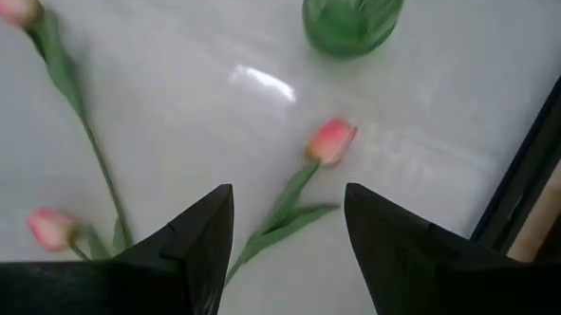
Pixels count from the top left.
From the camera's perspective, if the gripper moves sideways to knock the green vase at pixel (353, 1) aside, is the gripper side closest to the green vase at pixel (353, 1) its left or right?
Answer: Right
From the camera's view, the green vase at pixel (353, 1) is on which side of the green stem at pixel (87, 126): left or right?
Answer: Right
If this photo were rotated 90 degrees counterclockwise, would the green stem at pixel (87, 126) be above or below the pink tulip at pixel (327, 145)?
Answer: Below
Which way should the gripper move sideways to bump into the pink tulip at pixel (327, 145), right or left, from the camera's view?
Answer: Right
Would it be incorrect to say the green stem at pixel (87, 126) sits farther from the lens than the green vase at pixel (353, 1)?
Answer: No
